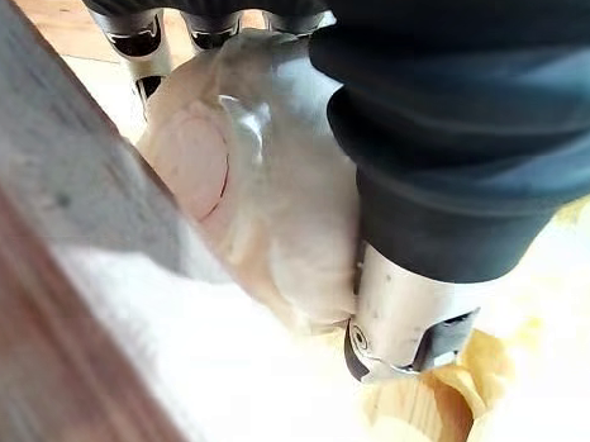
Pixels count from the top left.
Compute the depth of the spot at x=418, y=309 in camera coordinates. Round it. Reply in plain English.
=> The depth of the spot at x=418, y=309 is 3 inches.
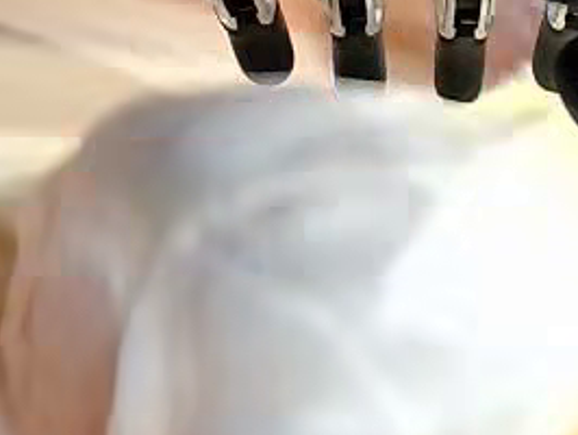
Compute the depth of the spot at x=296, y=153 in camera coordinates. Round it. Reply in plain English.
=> The depth of the spot at x=296, y=153 is 6 inches.
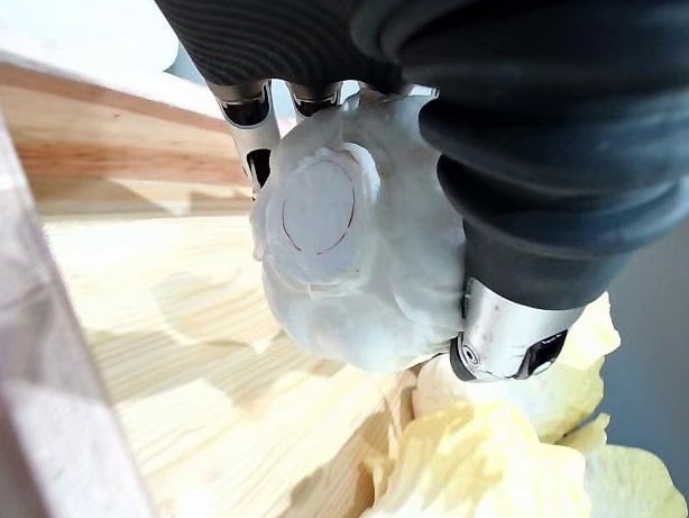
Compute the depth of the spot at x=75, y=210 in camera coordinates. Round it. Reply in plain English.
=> The depth of the spot at x=75, y=210 is 6 inches.
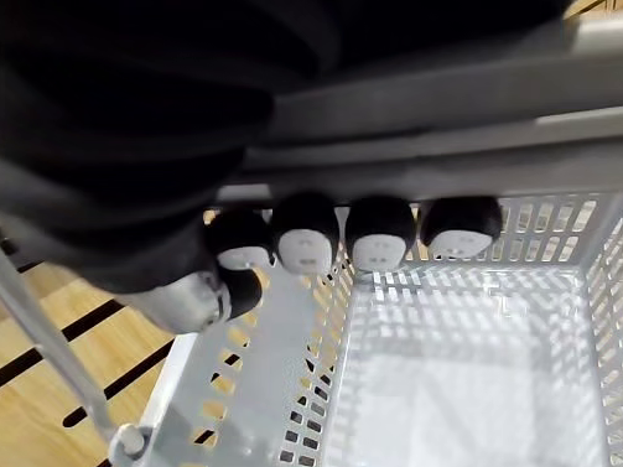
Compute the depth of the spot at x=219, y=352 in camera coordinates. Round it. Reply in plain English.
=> The depth of the spot at x=219, y=352 is 7 inches.
